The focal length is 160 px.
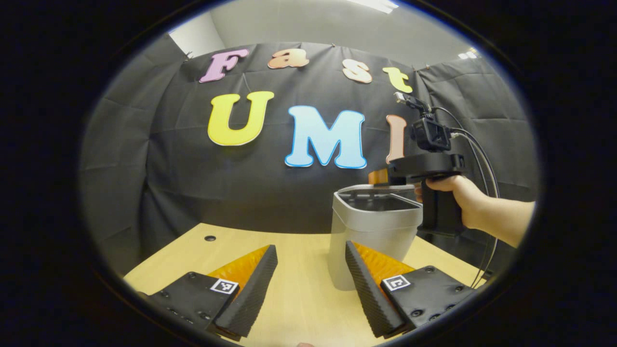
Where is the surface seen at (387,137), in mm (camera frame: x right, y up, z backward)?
(492, 281, -823)

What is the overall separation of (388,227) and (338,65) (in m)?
1.124

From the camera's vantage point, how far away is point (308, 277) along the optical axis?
0.437 metres

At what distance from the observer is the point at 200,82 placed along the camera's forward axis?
629mm

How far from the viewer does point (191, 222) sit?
0.738m

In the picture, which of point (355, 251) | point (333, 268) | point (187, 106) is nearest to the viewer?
point (355, 251)

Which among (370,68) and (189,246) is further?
(370,68)

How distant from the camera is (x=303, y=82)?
760 millimetres

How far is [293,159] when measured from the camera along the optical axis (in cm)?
75.1

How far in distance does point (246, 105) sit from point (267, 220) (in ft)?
2.405

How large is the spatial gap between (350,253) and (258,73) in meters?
1.067

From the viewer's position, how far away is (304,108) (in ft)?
2.427

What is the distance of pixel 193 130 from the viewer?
2.224 ft

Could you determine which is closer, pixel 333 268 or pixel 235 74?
pixel 333 268

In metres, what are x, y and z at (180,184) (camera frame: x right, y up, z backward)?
(-0.762, -0.043, -0.696)

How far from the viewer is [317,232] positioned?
0.805m

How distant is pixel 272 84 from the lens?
73.5cm

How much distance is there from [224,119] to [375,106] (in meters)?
0.901

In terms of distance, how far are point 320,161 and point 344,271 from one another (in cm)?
58.4

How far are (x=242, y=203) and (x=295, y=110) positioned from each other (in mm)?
619

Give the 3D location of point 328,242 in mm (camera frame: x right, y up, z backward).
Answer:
(109, -369, -711)

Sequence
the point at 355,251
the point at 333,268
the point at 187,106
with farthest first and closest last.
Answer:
the point at 187,106, the point at 333,268, the point at 355,251

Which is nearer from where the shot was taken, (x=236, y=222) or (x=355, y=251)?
(x=355, y=251)
